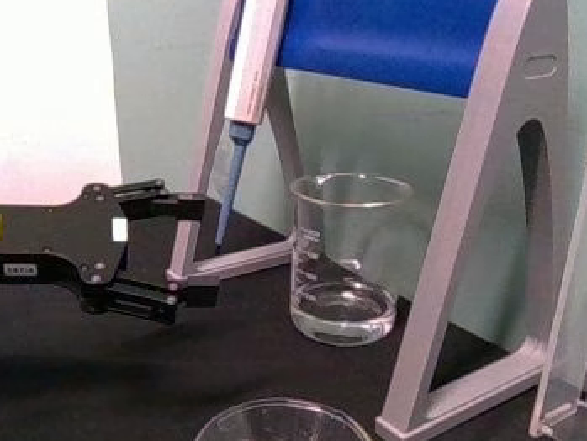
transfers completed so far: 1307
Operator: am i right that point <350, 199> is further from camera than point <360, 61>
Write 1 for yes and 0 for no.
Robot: 1
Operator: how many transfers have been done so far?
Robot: 1307 transfers have been done so far.
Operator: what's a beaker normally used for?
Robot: holding and mixing liquids
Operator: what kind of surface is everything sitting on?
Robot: a flat black surface
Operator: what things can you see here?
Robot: a gripper, pipette, stand, beaker and round clear dish
